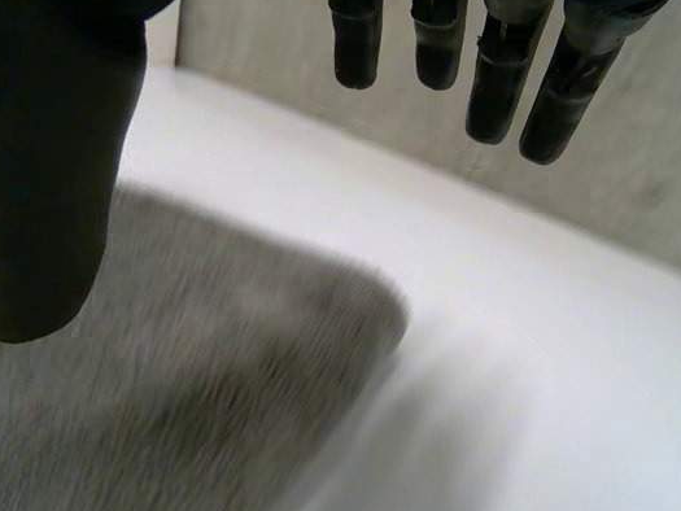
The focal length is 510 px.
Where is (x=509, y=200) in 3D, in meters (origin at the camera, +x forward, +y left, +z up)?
(0.654, -0.215, 0.070)

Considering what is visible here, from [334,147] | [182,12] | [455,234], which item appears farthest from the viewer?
[182,12]

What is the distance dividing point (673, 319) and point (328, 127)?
1.666 feet

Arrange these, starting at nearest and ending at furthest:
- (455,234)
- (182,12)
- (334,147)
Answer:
(455,234), (334,147), (182,12)

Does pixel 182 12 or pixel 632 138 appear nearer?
pixel 632 138

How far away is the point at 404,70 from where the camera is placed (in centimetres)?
69.5

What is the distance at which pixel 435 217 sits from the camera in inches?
20.78

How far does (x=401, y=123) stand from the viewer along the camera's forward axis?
2.352 ft

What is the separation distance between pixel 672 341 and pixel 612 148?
0.862 ft

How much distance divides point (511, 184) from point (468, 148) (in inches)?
2.88

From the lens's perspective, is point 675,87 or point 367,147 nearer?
point 675,87

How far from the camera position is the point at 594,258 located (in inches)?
21.02

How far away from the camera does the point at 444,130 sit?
685 millimetres

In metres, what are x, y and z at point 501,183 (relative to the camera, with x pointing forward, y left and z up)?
(0.661, -0.207, 0.092)

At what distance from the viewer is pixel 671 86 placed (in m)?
0.538

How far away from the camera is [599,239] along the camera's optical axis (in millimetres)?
610

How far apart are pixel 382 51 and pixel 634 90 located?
0.318 metres

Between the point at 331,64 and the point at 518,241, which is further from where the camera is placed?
the point at 331,64

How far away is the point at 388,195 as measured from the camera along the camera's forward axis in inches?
21.61

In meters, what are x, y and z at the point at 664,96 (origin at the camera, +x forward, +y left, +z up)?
(0.543, -0.343, 0.168)

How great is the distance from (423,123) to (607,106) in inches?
8.83

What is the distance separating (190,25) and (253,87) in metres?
0.176

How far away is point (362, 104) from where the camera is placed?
2.434 ft
